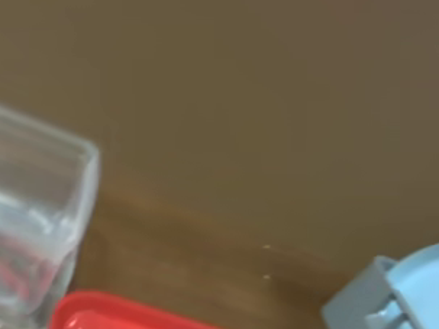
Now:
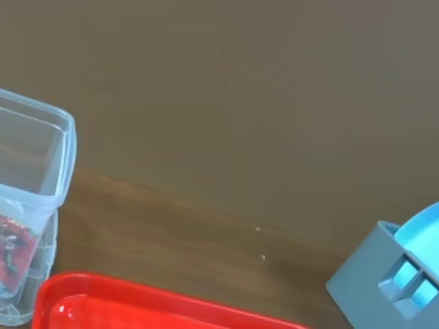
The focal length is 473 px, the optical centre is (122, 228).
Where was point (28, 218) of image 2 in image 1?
[51, 250]
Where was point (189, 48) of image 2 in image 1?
[212, 81]
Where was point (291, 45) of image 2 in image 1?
[310, 84]
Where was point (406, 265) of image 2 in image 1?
[392, 304]
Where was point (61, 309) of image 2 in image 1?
[72, 324]
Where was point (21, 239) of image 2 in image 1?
[43, 267]
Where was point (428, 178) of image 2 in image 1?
[436, 213]
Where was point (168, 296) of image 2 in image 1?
[167, 317]
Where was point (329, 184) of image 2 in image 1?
[338, 211]
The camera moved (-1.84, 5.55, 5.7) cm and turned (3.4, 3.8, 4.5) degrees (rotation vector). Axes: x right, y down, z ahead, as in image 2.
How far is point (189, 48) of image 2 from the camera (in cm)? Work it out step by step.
Same point in image 1: (212, 81)
Lens distortion: small
With the camera's turn undone = (212, 81) rotated by (-3.4, -3.8, -4.5) degrees = (168, 107)
Shift in y = 107 − 48 = 59 px
Pixels from centre = 107 − 228 = -121 px
Depth = (focal length × move down − pixels from centre × move ahead) / shift = (473 × 5.55 − (-121) × 5.7) / 59 = (2625.15 − (-689.7)) / 59 = 3314.85 / 59 = 56.2 cm
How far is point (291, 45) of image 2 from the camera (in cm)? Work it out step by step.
Same point in image 1: (310, 84)
Lens distortion: small
With the camera's turn undone = (310, 84) rotated by (-3.4, -3.8, -4.5) degrees = (262, 105)
Shift in y = 105 − 45 = 60 px
Pixels from centre = 105 − 228 = -123 px
Depth = (focal length × move down − pixels from centre × move ahead) / shift = (473 × 5.55 − (-123) × 5.7) / 60 = (2625.15 − (-701.1)) / 60 = 3326.25 / 60 = 55.4 cm
